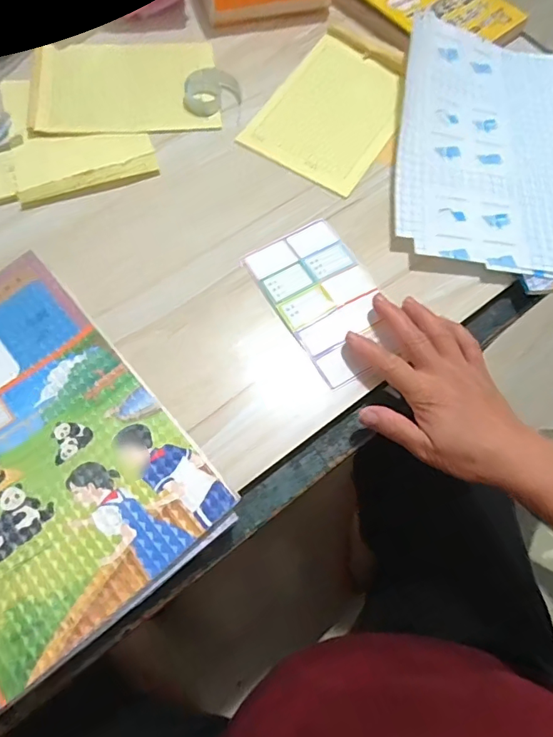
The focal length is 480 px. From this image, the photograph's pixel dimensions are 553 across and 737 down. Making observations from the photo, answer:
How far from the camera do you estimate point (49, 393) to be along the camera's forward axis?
349 millimetres

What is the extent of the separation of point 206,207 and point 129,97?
5.55 inches

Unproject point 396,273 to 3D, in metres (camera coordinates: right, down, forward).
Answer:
(0.109, -0.086, 0.437)

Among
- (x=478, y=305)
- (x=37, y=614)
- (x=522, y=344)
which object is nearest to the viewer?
(x=37, y=614)

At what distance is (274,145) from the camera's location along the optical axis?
48.5 cm

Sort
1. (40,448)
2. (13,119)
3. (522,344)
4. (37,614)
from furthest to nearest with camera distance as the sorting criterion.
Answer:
1. (522,344)
2. (13,119)
3. (40,448)
4. (37,614)

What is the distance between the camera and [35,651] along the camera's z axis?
286 mm

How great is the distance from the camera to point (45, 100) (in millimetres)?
479

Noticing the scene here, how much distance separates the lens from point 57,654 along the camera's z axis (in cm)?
28.7

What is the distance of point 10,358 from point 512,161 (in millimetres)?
492

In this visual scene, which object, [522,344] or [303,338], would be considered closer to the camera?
[303,338]

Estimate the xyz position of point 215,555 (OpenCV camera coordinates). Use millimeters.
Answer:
(-45, 137, 354)

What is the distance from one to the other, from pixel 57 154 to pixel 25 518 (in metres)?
0.339

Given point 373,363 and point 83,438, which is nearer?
point 83,438

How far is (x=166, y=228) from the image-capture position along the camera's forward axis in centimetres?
47.3

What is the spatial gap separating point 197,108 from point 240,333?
258mm

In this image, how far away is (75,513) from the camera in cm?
32.0

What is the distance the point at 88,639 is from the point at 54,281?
255 millimetres

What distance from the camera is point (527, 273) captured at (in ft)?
1.414

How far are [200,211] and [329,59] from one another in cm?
23.4

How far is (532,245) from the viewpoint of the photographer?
1.466 ft

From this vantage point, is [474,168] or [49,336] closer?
[49,336]

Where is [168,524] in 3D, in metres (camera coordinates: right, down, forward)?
(-0.071, 0.103, 0.319)
